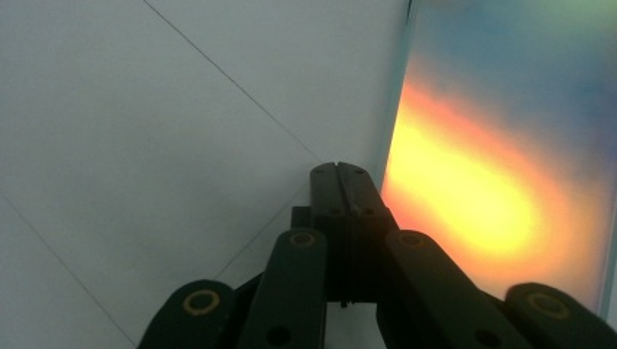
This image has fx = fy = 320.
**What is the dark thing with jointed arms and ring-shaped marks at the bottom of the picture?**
It looks like your own gripper, with its fingers closed together.

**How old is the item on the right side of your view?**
Can't tell from the photo.

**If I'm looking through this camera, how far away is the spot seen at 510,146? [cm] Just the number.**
11.0

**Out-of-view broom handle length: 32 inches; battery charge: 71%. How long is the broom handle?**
32 inches

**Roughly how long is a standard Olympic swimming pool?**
About 50 metres

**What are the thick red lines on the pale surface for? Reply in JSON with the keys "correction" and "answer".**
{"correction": "The lines on the pale surface are thin and dark, not thick and red.", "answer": "The photo doesn't show what they are for."}

